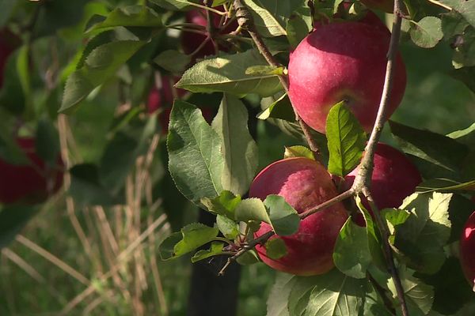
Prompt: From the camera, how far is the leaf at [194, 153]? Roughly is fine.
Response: 0.83m

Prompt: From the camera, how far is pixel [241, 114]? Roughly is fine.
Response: 0.90m

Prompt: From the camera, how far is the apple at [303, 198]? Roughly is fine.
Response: 0.79m

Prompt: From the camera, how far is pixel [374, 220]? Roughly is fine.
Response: 0.78m

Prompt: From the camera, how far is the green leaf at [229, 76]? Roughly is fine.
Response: 0.86m

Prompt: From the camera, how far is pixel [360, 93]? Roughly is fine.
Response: 0.80m

